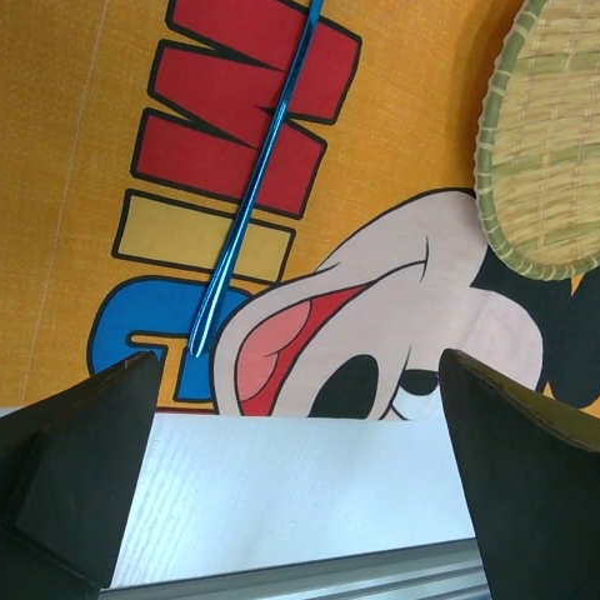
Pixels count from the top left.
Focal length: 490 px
The separation between the fingertips and the round woven plate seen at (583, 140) measures 21.6 cm.
